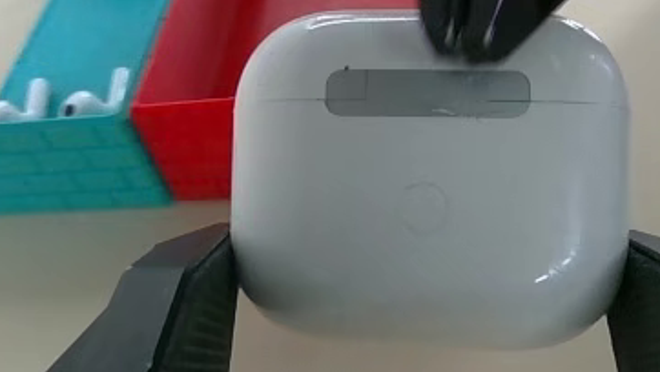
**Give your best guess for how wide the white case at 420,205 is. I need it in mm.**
36

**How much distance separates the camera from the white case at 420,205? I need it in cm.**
9.0

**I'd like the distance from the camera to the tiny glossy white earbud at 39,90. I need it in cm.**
25.1

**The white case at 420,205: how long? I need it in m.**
0.051

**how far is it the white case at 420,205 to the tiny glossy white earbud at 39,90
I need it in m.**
0.206

